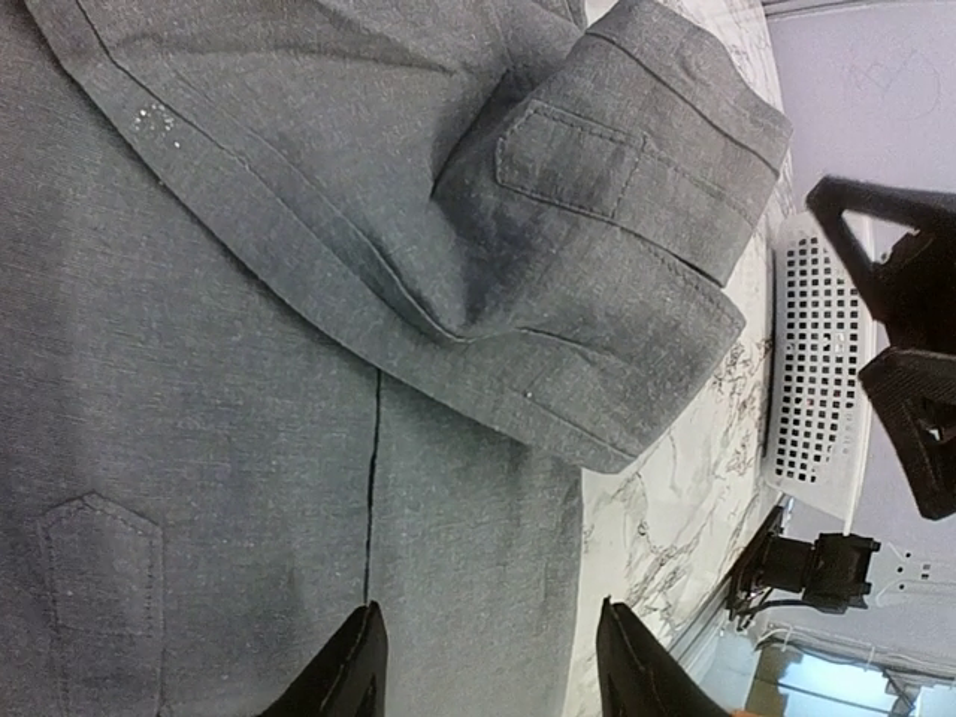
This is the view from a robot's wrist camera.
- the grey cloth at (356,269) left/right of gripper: left
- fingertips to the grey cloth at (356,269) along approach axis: 5 centimeters
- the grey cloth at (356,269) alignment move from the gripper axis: 3 centimeters left, then 6 centimeters up
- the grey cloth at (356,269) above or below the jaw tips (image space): above
